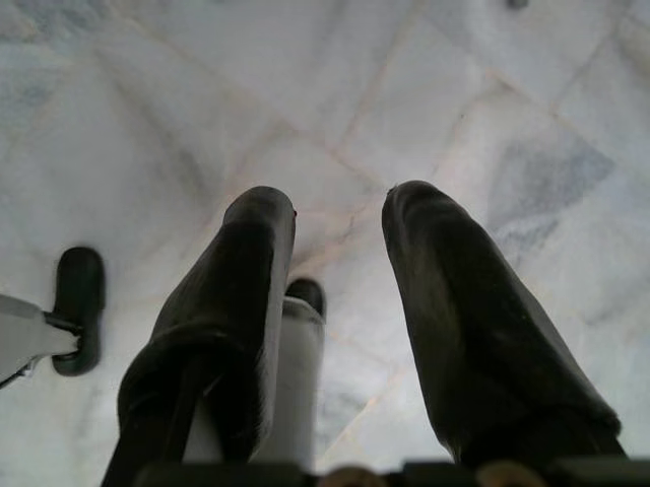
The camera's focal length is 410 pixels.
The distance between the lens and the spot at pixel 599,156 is 25.7 in.
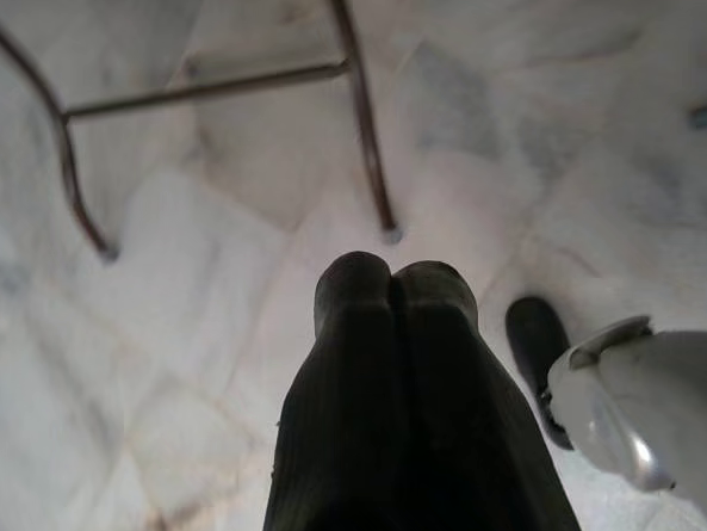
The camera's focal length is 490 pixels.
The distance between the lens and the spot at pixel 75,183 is 27.7 in.
